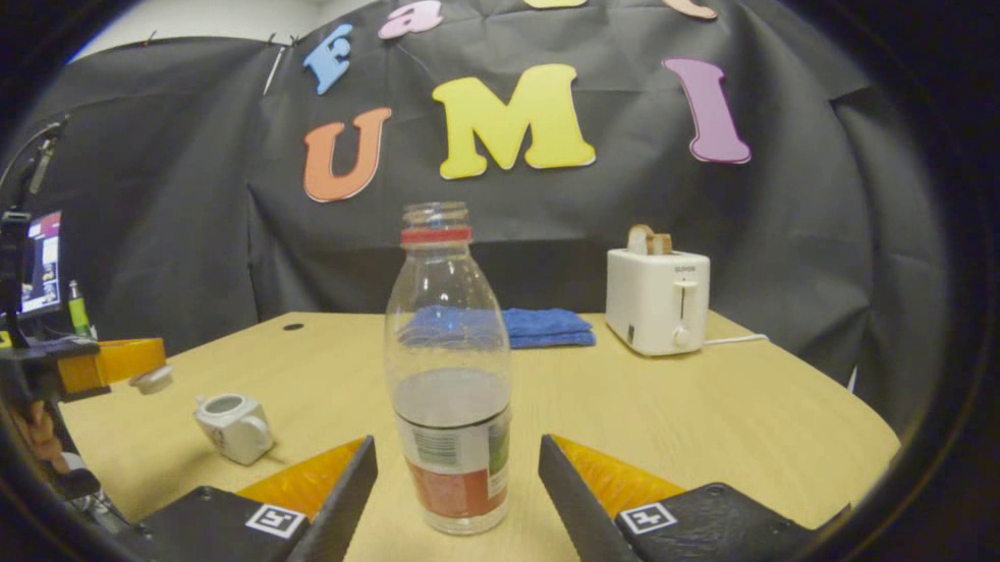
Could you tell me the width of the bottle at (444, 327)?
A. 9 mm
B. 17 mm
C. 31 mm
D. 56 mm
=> D.
